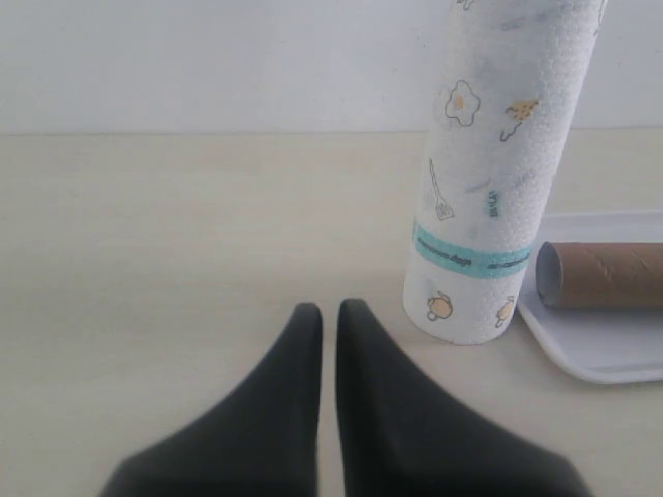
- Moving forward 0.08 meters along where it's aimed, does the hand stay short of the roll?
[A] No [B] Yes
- B
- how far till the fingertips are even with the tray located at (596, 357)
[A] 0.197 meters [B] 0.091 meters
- A
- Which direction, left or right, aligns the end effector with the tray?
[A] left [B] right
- B
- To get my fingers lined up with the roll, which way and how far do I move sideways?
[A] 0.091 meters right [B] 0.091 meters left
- A
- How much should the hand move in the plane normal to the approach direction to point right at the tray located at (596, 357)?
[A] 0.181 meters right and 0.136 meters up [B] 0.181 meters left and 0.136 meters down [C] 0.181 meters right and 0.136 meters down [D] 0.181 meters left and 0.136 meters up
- C
